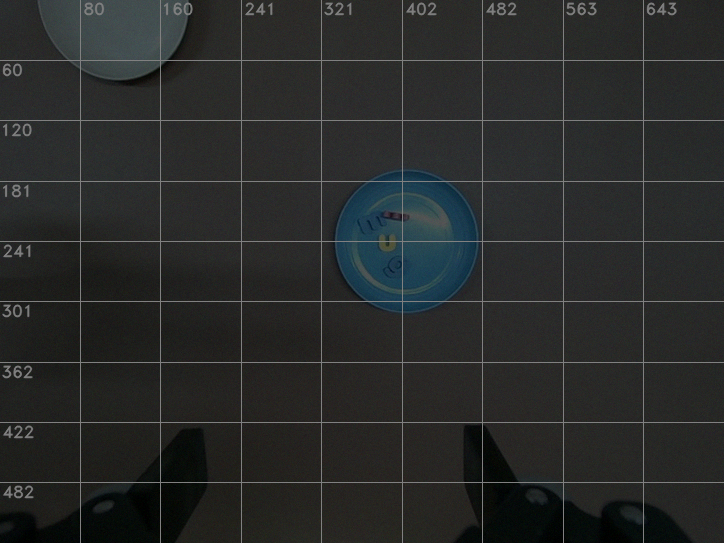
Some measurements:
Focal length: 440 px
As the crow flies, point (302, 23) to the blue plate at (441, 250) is 37cm.
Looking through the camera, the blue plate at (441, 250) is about 62cm away.
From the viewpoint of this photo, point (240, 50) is 60cm away.
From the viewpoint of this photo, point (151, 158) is 62cm away.
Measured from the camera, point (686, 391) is 65cm away.
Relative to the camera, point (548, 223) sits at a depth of 62cm.
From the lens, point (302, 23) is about 60cm away.
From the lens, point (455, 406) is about 65cm away.
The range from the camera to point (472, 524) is 67cm.
